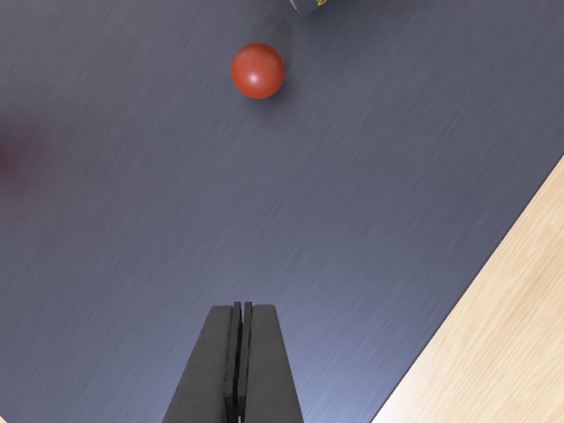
Measure the straight-line distance from the ball at pixel 258,70 to the spot at pixel 111,169. -> 15.8 centimeters.
quick q: the ball at pixel 258,70 farther from cam than the spot at pixel 457,338? Reply YES or NO. -> NO.
Using depth, how far is the spot at pixel 427,157 from the spot at pixel 466,220? -> 5.3 centimeters.
Give me the depth of the spot at pixel 466,220. -> 32.3 centimeters.
What depth would a depth sensor at the camera report for the spot at pixel 65,159? -> 40.1 centimeters.
